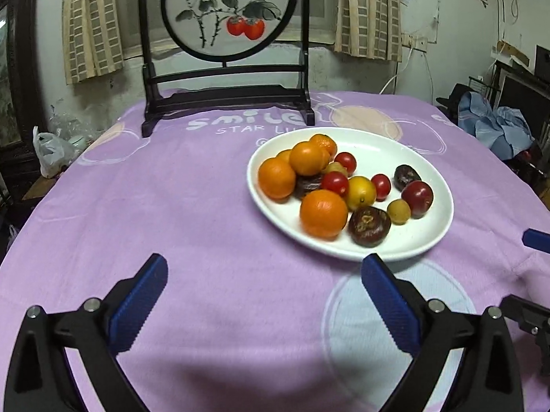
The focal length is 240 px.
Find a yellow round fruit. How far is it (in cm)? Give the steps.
Position in the image: (362, 191)
Opposite edges: (354, 176), (364, 206)
Size in the image = √((364 − 354)² + (206 − 176)²) = 32 px
Actual size ≈ 3.3 cm
Distance = focal length × actual size ÷ size in the image = 240 × 3.3 ÷ 32 = 24.8 cm
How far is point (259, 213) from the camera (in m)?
0.262
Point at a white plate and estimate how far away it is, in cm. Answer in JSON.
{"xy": [377, 154], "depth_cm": 34.4}
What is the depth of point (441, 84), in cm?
104.6
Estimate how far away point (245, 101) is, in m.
0.507
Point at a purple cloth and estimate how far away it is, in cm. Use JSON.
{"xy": [234, 344], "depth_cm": 14.8}
